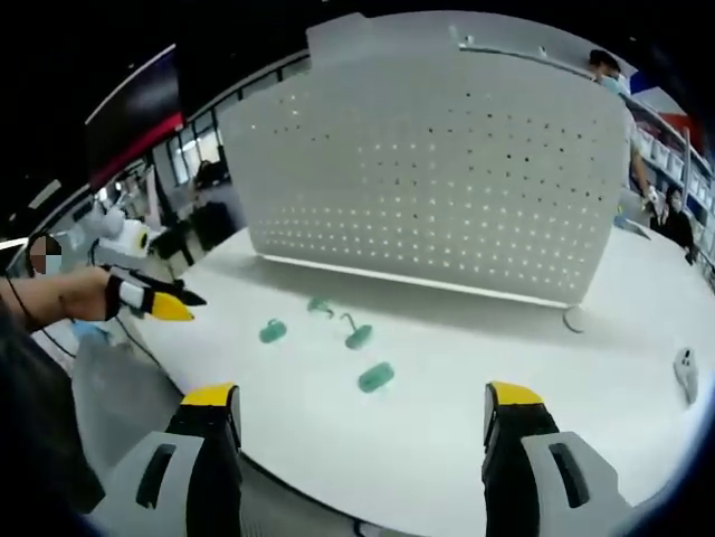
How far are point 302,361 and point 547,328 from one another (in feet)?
1.241

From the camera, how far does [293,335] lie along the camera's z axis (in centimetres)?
34.8

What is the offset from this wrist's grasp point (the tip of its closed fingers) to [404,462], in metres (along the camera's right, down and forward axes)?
(0.033, 0.134, 0.056)

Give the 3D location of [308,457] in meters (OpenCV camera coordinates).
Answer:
(-0.057, 0.194, 0.197)

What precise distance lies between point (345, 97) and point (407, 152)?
12.0 centimetres

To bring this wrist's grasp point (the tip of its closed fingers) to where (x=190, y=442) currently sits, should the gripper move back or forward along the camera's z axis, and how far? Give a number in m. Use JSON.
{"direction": "back", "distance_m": 0.078}

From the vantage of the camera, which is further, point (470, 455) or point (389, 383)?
point (389, 383)

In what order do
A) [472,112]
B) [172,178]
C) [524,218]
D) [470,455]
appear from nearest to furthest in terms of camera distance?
[470,455], [472,112], [524,218], [172,178]

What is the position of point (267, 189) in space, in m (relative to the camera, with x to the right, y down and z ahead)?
(-0.186, -0.172, 0.420)

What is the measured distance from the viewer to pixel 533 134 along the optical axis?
0.196 m

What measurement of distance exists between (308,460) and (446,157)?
39.8cm

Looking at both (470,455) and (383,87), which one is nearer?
(470,455)

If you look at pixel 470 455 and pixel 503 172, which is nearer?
pixel 470 455

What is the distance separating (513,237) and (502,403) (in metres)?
0.292

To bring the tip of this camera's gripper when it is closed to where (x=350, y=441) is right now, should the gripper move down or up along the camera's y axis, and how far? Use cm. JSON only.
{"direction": "down", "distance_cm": 12.2}

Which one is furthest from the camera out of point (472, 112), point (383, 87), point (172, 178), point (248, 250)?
point (172, 178)

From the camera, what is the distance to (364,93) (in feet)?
0.823

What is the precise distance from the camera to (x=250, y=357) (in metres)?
0.316

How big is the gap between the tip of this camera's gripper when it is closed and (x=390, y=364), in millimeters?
173

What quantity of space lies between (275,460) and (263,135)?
0.492 meters

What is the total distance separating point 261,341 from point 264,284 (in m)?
0.158

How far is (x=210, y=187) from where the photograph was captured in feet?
7.515

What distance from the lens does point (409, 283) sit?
416 mm

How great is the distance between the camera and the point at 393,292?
15.83 inches

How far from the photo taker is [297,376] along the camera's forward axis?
0.940ft

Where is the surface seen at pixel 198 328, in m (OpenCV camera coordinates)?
(-0.319, 0.100, 0.374)

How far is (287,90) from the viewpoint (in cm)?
27.8
